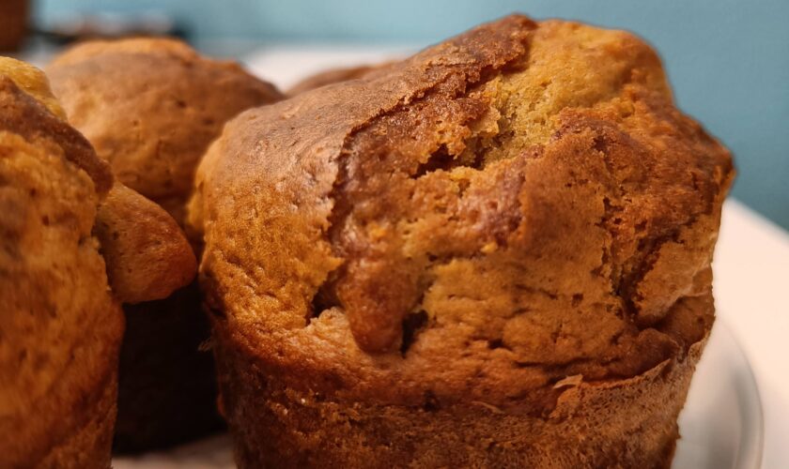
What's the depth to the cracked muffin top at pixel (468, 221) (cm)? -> 15.6 centimeters
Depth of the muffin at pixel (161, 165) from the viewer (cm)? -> 19.8 centimeters
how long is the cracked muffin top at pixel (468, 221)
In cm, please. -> 7.2 centimeters
